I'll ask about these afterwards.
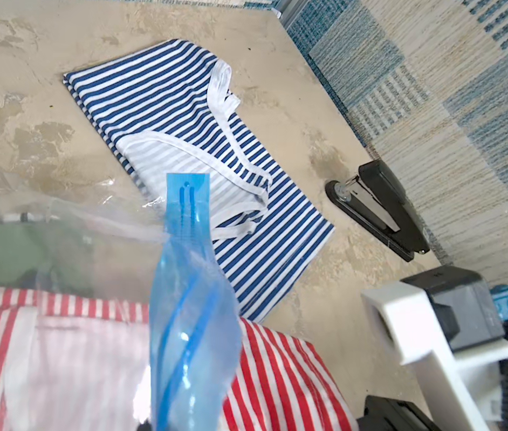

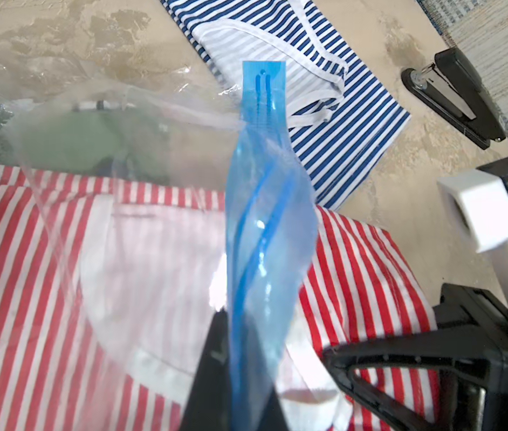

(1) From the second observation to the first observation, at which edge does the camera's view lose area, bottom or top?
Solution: bottom
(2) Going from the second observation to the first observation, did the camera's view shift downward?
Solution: no
